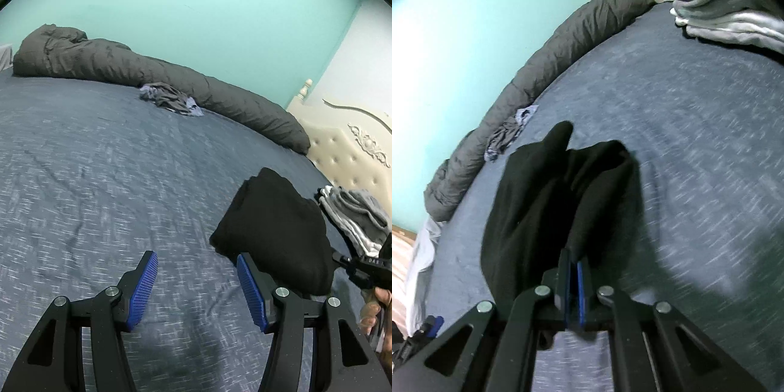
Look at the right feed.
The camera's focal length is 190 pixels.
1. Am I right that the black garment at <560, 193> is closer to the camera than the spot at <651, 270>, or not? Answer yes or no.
No
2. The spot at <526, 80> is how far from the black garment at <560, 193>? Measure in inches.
27.2in
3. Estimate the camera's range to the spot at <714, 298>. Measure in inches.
3.9in
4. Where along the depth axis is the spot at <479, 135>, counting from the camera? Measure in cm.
71.5cm
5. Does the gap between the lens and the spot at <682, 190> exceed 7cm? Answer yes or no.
Yes
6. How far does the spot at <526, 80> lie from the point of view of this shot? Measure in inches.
24.6in
